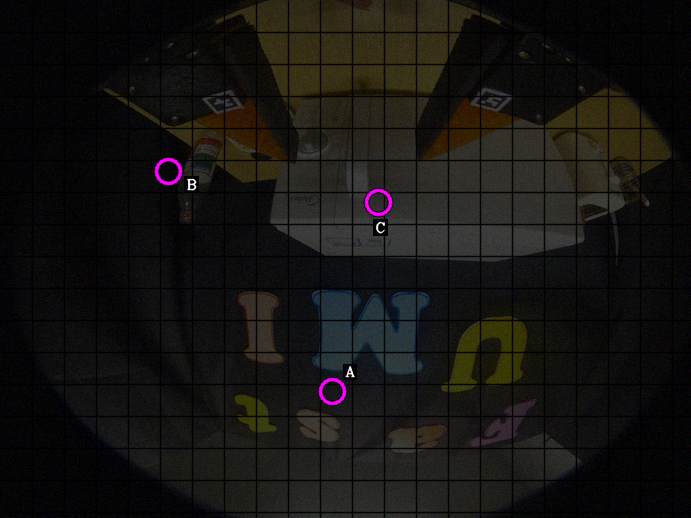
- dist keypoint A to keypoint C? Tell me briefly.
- About 74.9 cm apart.
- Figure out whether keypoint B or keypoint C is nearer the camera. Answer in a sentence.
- Keypoint C is closest.
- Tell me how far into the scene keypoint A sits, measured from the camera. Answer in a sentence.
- It's 68.5 cm away.
